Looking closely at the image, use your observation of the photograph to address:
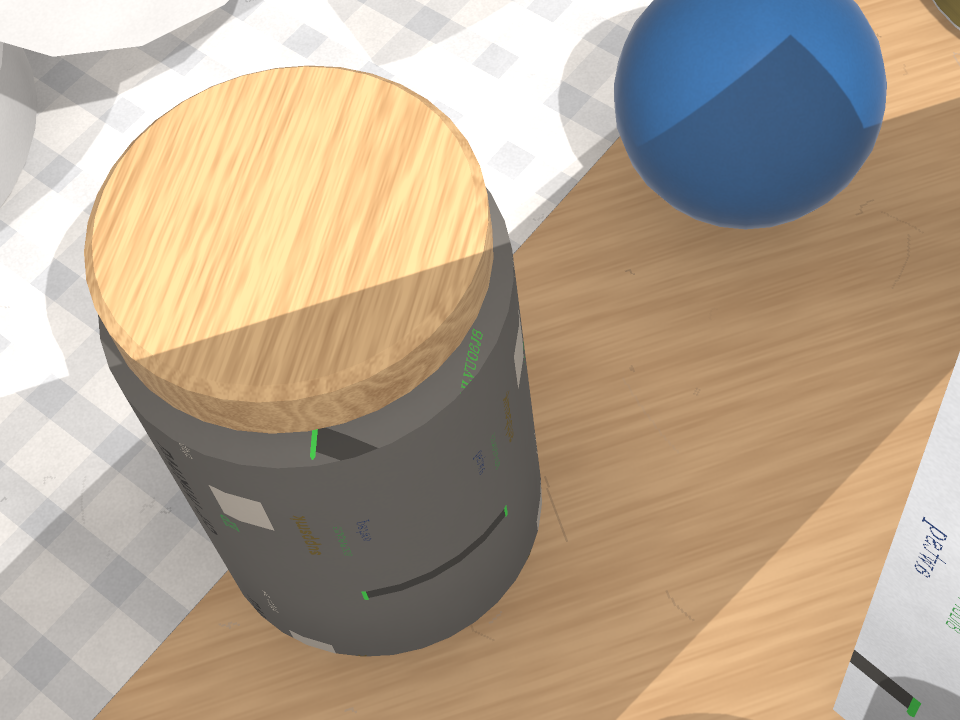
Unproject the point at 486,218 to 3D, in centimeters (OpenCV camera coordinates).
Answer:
(0.1, -2.4, 26.5)

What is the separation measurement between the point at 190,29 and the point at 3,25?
12.6 cm

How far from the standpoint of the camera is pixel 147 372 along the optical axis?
0.258 meters

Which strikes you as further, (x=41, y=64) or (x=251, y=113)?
(x=41, y=64)

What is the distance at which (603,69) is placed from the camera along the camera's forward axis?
435mm

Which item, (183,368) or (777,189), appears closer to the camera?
(183,368)

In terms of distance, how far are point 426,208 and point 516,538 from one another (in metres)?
0.101

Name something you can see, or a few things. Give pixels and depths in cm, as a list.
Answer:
- jar [326, 351]: 25.3 cm

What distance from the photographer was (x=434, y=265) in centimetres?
25.9

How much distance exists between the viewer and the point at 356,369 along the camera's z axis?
251 mm

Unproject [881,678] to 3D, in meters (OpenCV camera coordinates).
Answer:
(0.079, 0.063, 0.305)

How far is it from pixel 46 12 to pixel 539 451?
0.152 m

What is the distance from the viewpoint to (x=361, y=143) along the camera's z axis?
0.274m

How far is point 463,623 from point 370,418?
0.097 m

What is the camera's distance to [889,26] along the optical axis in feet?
1.426

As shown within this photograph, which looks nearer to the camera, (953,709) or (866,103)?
(953,709)

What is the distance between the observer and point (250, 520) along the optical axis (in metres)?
0.290

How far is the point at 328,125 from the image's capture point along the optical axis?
276 mm
